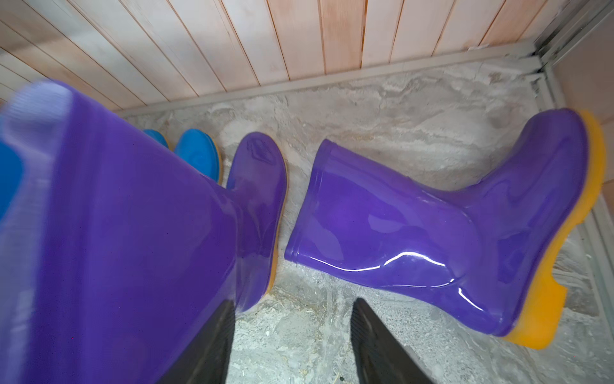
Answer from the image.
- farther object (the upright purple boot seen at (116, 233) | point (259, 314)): point (259, 314)
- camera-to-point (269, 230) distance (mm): 300
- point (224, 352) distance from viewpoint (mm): 81
